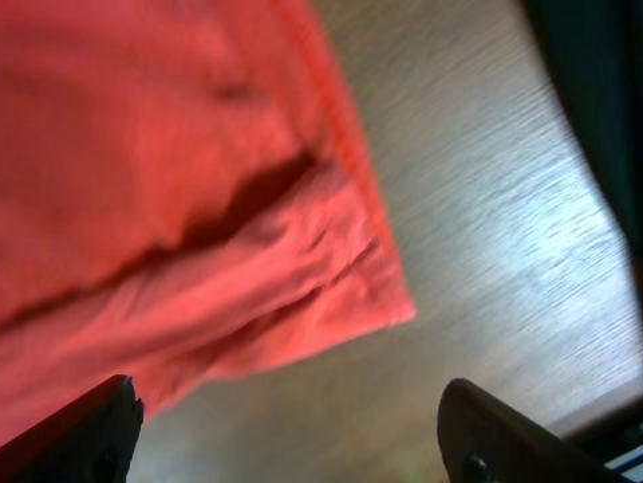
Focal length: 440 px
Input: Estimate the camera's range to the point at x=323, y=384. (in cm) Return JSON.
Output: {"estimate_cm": 25.7}
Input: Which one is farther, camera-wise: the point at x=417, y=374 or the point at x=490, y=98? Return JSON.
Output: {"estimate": "point at x=417, y=374"}
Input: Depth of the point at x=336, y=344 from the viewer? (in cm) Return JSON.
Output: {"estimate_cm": 25.0}
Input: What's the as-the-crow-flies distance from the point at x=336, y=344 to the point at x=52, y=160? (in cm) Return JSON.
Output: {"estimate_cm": 17.7}
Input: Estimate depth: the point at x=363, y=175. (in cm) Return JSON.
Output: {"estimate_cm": 22.0}
